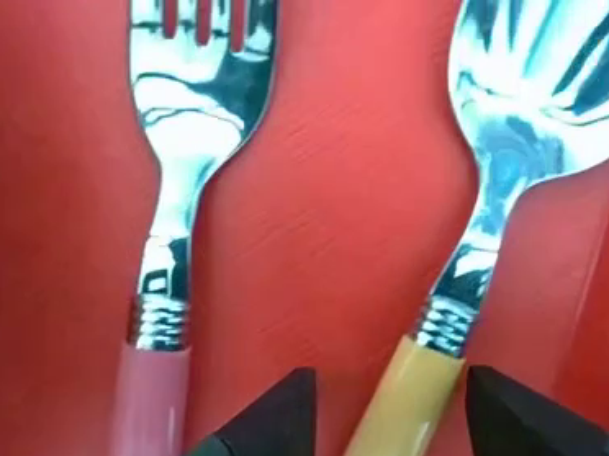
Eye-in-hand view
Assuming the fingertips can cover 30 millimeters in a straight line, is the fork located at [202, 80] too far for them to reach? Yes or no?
Yes.
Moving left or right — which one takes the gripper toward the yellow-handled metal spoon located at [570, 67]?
Right.
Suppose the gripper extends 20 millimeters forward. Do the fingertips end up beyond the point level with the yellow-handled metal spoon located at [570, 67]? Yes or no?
Yes.
